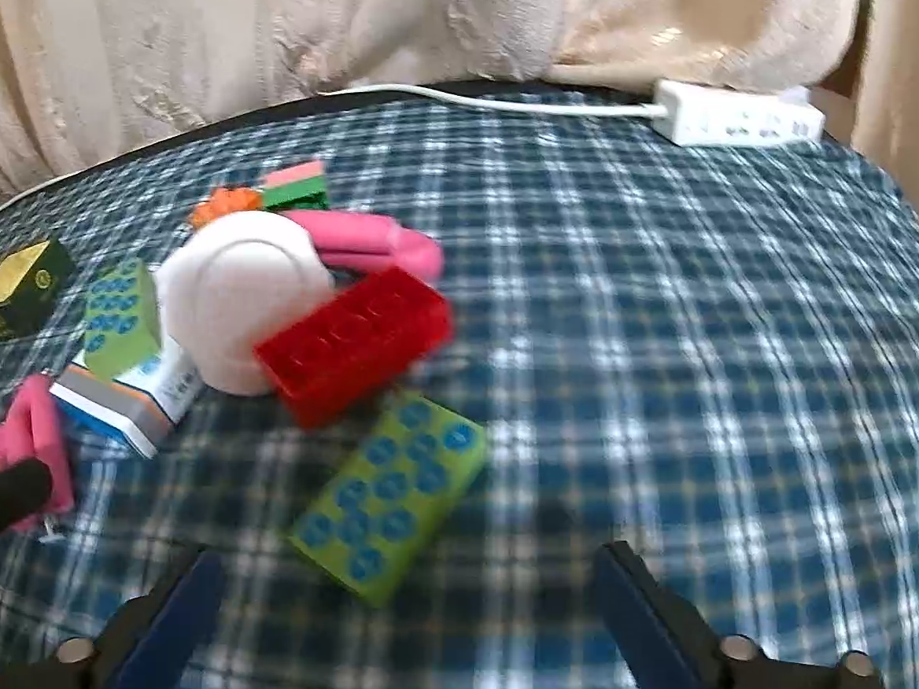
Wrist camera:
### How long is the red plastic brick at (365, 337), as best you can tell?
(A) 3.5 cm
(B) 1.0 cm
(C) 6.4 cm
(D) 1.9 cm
(C)

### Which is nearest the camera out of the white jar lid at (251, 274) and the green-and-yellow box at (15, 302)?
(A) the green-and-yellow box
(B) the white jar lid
(B)

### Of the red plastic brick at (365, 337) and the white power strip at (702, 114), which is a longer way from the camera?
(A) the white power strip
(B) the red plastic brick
(A)

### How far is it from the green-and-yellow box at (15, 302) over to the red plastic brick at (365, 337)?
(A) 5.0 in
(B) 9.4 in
(B)

